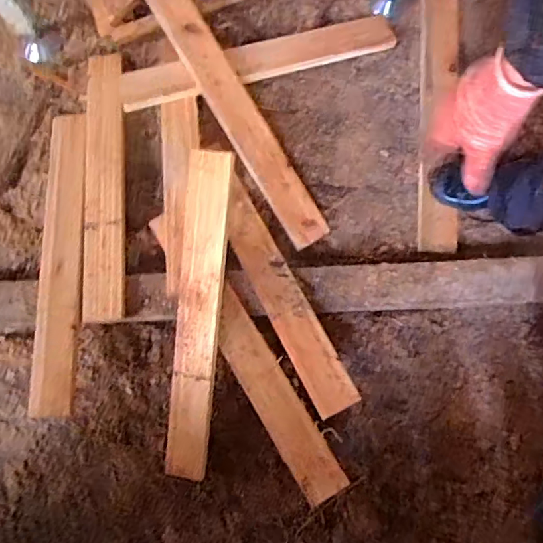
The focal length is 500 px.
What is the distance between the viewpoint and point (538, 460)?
78.0 cm

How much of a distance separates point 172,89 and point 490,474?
0.82 m

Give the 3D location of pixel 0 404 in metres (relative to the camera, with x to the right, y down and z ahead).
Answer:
(-0.448, 0.221, 0.827)

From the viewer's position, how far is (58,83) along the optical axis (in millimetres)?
930

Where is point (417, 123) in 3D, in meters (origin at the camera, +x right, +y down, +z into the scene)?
(0.261, -0.264, 0.893)

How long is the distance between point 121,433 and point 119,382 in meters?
0.08

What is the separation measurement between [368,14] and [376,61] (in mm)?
105

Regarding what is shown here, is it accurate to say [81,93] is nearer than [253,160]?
No

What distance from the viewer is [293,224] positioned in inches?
32.62

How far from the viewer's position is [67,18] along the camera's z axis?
962mm

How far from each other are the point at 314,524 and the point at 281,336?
0.30 m

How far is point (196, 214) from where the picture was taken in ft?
2.38

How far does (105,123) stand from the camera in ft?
2.79

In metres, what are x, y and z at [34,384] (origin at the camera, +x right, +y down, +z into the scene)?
(-0.359, 0.172, 0.757)

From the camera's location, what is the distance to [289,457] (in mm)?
696

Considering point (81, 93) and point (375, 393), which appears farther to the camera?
point (81, 93)

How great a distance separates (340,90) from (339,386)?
53.6cm

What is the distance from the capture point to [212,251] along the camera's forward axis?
2.417 feet

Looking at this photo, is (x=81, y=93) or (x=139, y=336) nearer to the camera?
(x=139, y=336)

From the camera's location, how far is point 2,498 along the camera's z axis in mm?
795

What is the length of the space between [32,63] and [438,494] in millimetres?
1019
